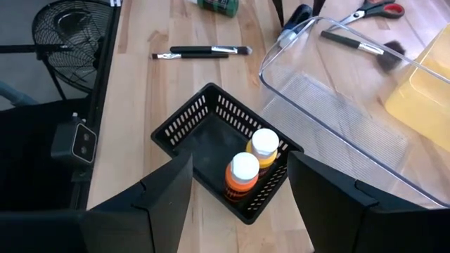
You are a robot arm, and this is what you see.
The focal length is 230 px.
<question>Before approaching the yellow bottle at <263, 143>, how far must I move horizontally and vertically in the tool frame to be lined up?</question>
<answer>27 mm right / 41 mm down</answer>
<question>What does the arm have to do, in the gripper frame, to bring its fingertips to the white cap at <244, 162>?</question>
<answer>8 mm right / 53 mm down / 95 mm forward</answer>
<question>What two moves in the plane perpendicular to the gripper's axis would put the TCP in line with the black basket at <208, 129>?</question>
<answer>35 mm left / 70 mm down</answer>
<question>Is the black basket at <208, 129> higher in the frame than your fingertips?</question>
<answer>yes</answer>
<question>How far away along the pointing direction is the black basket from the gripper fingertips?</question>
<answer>220 mm</answer>
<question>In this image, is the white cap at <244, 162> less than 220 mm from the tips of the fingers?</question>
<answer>yes</answer>
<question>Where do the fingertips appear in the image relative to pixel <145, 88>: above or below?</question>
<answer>below</answer>
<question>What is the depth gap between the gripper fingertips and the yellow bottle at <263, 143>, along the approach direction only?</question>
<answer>110 mm</answer>
